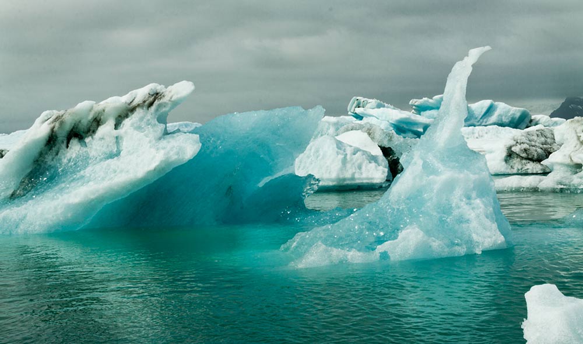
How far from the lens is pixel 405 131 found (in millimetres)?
36094

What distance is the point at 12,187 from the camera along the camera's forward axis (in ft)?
32.6

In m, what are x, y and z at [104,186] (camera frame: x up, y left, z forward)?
(-0.21, 2.85, 8.98)

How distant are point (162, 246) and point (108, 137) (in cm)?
262

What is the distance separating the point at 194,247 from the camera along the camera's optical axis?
7961 mm

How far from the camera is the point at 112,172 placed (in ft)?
30.4

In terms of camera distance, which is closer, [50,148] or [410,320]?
[410,320]

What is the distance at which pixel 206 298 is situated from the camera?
5043 millimetres

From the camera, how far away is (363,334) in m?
3.92

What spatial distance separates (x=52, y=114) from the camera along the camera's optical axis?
400 inches

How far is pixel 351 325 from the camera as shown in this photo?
414 centimetres

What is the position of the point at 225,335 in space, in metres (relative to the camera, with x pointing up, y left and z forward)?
(-1.12, 0.45, 4.04)

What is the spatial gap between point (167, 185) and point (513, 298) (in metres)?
6.75

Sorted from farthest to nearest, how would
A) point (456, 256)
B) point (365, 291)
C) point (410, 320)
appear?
point (456, 256) → point (365, 291) → point (410, 320)

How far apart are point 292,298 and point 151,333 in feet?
4.20

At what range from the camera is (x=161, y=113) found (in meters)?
9.91

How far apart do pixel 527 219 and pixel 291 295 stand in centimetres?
640

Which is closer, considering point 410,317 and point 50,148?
point 410,317

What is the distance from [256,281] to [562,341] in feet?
10.1

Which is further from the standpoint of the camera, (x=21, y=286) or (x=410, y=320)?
(x=21, y=286)

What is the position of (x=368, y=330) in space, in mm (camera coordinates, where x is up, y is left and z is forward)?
(-1077, -525, 4004)

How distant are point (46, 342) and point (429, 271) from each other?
3.54 m

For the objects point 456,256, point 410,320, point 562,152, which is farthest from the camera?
point 562,152
